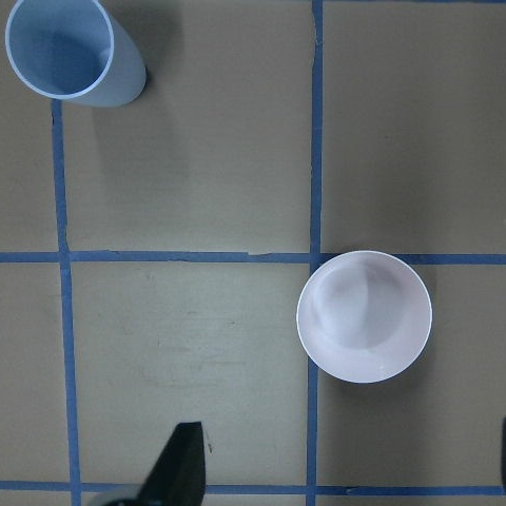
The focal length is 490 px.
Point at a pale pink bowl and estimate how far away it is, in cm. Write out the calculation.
Location: (364, 317)
Edges: (298, 307), (431, 326)
Apparent span = sqrt((431 - 298)^2 + (326 - 307)^2) = 134 px
True span: about 11.9 cm
Depth = focal length * true span / apparent span = 490 * 11.9 / 134 = 43.5 cm
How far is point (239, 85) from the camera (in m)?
0.444
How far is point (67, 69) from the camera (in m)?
0.418
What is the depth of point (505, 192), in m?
0.461
